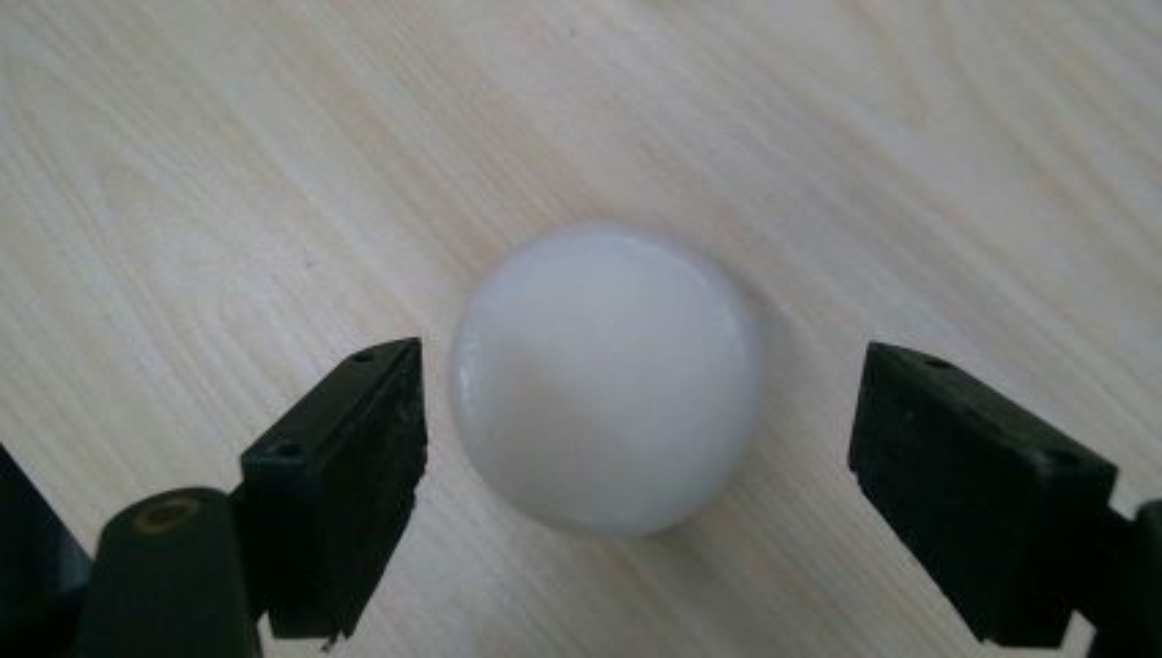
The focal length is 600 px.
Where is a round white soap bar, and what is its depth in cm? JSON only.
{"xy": [607, 371], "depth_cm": 11.6}
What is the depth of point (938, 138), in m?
0.152
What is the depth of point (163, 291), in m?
0.160
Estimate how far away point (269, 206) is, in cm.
16.0
